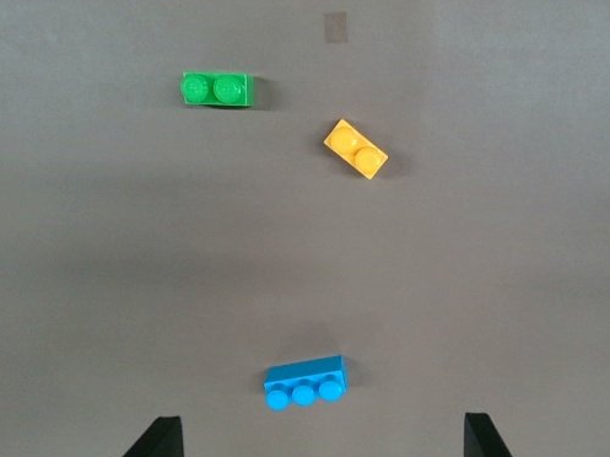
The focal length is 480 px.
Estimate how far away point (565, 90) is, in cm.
51.3
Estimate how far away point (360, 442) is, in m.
0.630
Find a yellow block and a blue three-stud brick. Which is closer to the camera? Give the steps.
Yellow block: at (355, 150), depth ≈ 49.2 cm
Blue three-stud brick: at (306, 382), depth ≈ 55.2 cm
Depths: 49.2 < 55.2
Closer to the camera: yellow block
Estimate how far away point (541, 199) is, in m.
0.546
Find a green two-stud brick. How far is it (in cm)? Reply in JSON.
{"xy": [217, 89], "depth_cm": 46.3}
